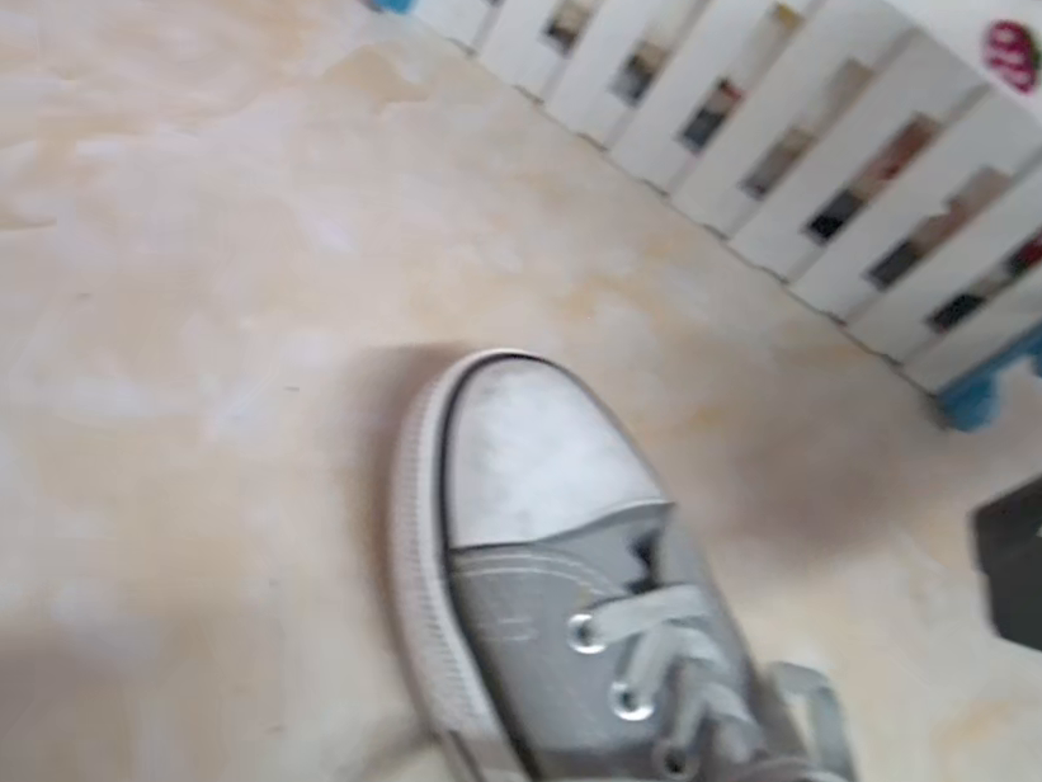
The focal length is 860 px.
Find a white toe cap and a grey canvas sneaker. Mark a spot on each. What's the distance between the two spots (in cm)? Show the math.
White toe cap: pixel (538, 457), depth ≈ 20.8 cm
Grey canvas sneaker: pixel (658, 768), depth ≈ 18.5 cm
Difference in the image plane ≈ 6.7 cm
Depth difference = 20.8 − 18.5 = 2.3 cm
Distance = √(difference in the image plane² + depth difference²) = √(6.7² + 2.3²) = 7.1 cm
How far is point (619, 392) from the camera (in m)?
0.290
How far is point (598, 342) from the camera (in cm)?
29.8
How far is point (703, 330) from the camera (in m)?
0.325
